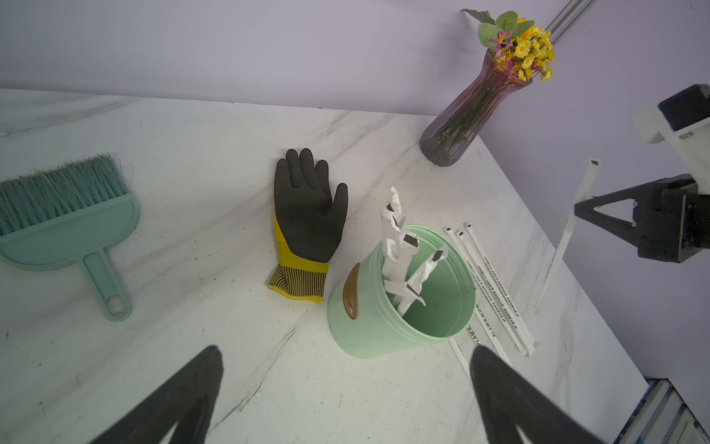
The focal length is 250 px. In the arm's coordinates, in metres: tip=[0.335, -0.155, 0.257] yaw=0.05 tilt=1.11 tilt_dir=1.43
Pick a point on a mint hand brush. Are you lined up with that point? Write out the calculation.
Mint hand brush: at (66, 222)
Where the gripper would land if it went straight down: (275, 388)
Gap right in the picture ≈ -0.250 m
Gap up in the picture ≈ 0.141 m
Picture right, in the arm's axes = (cos(yaw), sin(yaw)) = (cos(0.05), sin(0.05)) = (0.999, 0.050)
Picture up, in the arm's axes = (-sin(yaw), cos(yaw)) = (-0.050, 0.999)
Move = gap right * picture right + gap up * picture up = -0.250 * (0.999, 0.050) + 0.141 * (-0.050, 0.999) = (-0.257, 0.128) m
Target = tip + move = (0.335, -0.155) + (-0.257, 0.128) = (0.078, -0.027) m
Length of the move = sqrt((-0.257)^2 + 0.128^2) = 0.287 m
Lined up (within 0.02 m)? 0.287 >= 0.02, so no
